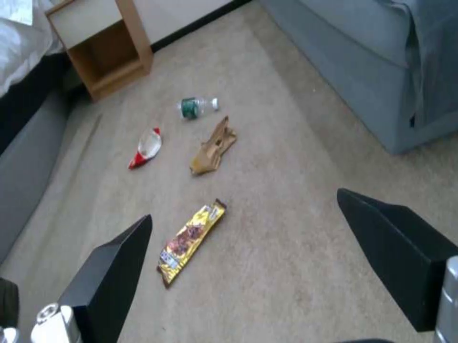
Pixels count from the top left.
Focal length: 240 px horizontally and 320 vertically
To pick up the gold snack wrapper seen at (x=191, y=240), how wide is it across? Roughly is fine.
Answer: 7 cm
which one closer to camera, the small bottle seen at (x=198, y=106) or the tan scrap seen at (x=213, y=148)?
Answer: The tan scrap
